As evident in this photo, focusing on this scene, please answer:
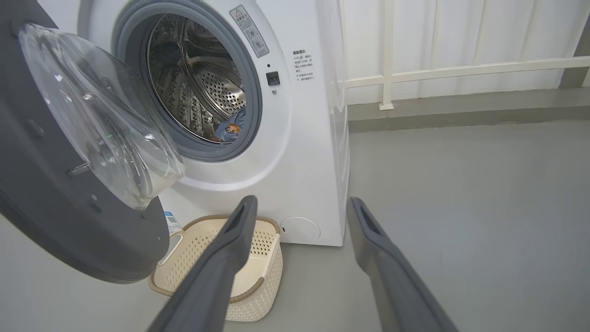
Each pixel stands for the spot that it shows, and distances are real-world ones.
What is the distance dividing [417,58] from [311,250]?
975 mm

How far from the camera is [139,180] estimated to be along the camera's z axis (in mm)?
291

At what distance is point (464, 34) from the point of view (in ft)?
3.05

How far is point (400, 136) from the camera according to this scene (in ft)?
3.43

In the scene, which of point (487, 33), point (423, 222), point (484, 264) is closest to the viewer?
point (484, 264)

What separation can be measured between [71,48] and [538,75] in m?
1.58

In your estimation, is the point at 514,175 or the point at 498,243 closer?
the point at 498,243

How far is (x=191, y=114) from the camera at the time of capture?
0.62m

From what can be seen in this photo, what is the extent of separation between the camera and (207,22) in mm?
354

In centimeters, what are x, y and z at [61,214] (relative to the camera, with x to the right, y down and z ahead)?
(-20.2, 4.1, 18.6)

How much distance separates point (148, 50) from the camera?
46.5 centimetres

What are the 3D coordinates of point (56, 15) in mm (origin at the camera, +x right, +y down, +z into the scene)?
(-446, -282, 387)

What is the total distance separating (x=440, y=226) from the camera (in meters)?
0.58

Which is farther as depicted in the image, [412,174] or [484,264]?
[412,174]

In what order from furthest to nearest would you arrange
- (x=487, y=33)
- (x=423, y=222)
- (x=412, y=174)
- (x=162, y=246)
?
(x=487, y=33)
(x=412, y=174)
(x=423, y=222)
(x=162, y=246)

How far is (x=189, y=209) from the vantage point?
62.7cm

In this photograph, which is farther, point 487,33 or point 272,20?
point 487,33

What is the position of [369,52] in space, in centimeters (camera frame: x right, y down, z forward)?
(34.0, -52.2, 102.5)

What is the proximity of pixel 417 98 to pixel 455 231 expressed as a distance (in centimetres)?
80.6

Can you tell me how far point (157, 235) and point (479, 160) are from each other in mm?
979

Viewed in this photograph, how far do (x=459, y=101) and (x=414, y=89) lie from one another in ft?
0.71

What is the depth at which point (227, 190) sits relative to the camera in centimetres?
54.9

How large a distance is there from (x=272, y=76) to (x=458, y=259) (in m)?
0.56
